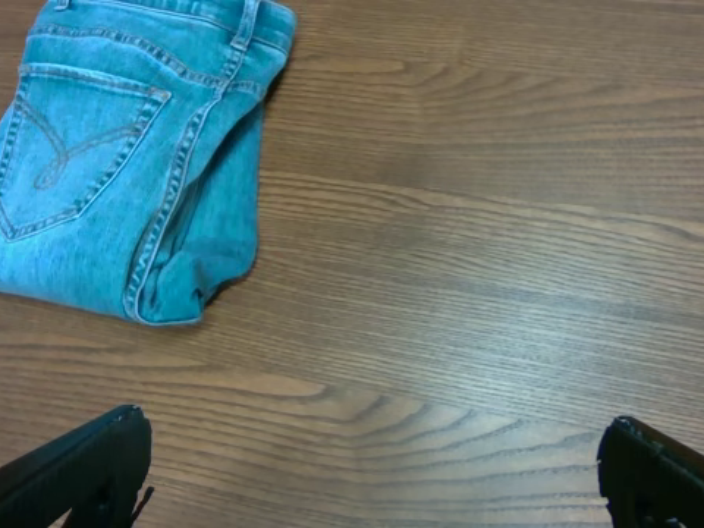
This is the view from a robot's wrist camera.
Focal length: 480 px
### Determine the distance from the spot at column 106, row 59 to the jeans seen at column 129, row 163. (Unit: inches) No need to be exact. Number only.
4

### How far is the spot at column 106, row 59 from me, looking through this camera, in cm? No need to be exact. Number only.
38

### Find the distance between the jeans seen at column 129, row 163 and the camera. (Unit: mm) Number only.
357

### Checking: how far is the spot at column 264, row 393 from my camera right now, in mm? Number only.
342

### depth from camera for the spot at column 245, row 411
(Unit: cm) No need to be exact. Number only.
34

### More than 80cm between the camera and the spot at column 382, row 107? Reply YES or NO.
NO

